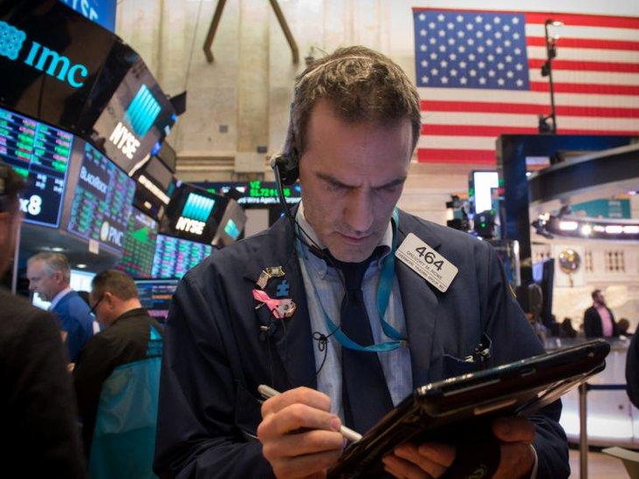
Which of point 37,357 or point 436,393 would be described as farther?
point 37,357

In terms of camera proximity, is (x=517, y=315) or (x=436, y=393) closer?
(x=436, y=393)

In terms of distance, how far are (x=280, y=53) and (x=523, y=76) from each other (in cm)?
518

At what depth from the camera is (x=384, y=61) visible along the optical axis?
1.40m

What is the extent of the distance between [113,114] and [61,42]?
3.46 ft

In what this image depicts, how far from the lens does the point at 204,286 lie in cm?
139

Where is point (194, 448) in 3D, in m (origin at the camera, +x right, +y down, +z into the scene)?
(-0.25, 0.42, 1.23)

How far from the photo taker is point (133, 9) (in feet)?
43.6

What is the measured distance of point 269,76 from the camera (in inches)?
527

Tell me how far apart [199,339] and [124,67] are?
13.9 feet

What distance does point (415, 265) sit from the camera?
1483 millimetres

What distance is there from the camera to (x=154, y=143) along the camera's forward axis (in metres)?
6.75

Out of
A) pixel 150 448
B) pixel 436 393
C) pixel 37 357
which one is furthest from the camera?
pixel 150 448

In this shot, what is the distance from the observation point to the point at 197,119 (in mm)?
13172

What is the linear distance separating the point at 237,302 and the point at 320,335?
0.20 m

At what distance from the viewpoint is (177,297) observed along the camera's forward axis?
4.53 ft

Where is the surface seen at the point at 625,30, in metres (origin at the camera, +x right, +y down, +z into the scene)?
(6.76, -4.63, 13.33)

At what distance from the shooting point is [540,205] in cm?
836

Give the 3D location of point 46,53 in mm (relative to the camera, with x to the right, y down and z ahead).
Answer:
(-1831, -1249, 4203)

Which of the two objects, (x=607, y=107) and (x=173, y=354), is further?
(x=607, y=107)

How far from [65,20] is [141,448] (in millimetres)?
2905

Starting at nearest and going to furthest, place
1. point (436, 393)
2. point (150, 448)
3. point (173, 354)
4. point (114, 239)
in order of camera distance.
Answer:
point (436, 393) < point (173, 354) < point (150, 448) < point (114, 239)

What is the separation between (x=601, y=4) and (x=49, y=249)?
42.8 feet
